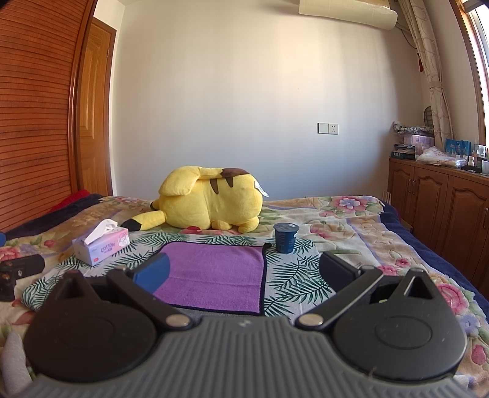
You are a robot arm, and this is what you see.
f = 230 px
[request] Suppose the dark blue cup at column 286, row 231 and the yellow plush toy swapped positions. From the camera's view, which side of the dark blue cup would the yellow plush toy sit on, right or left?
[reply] right
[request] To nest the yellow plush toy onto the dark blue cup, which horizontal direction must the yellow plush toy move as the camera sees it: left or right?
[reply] right
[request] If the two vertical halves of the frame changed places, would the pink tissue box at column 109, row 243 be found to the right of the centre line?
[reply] yes
